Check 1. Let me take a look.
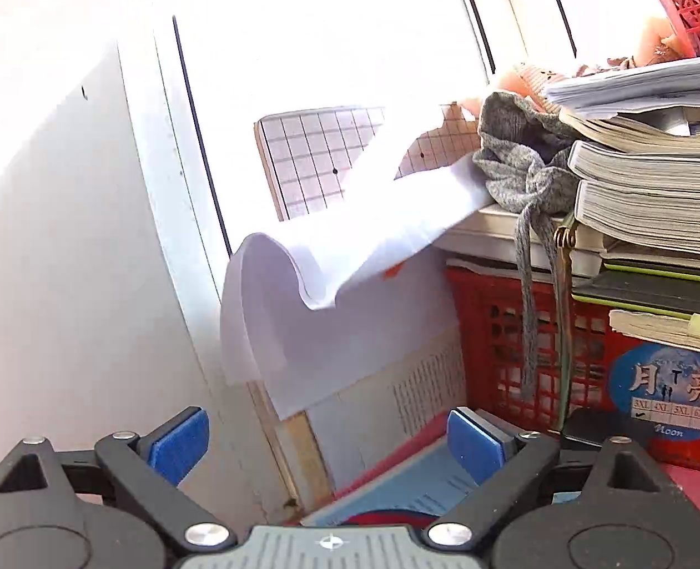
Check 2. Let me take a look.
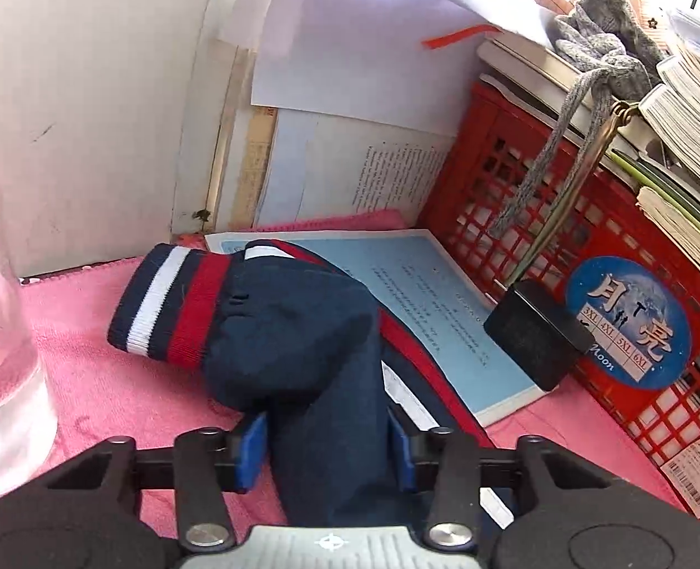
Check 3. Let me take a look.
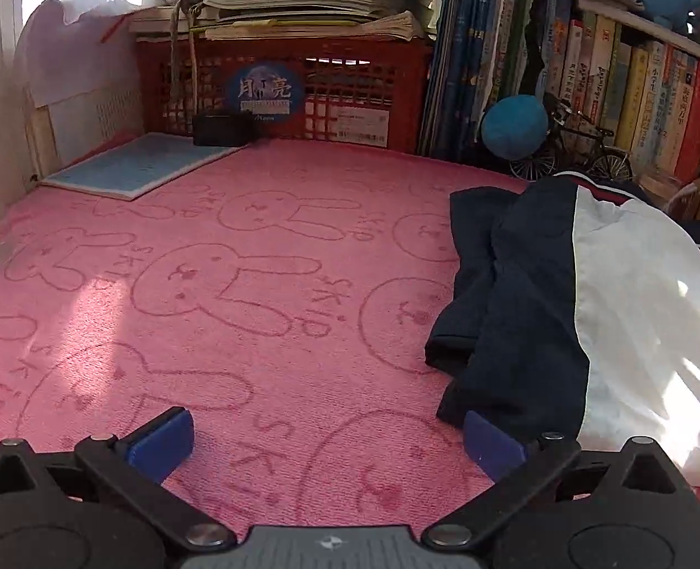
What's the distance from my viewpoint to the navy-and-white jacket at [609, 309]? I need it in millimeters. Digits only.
194

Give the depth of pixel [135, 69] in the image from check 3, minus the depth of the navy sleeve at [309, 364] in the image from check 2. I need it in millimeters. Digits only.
322

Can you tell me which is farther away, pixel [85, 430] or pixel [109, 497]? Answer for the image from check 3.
pixel [85, 430]

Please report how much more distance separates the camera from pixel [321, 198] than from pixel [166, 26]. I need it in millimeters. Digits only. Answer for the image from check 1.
90

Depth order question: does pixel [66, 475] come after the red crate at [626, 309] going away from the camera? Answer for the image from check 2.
no

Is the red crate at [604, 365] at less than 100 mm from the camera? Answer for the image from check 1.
no

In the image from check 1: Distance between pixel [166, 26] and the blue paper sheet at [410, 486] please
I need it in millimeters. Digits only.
357

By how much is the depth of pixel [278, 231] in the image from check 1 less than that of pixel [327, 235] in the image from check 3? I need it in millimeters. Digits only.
87

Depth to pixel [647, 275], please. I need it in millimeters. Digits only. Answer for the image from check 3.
204

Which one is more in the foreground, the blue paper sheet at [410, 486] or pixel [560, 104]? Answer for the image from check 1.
pixel [560, 104]

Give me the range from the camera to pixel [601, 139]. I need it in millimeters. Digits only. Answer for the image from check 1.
211

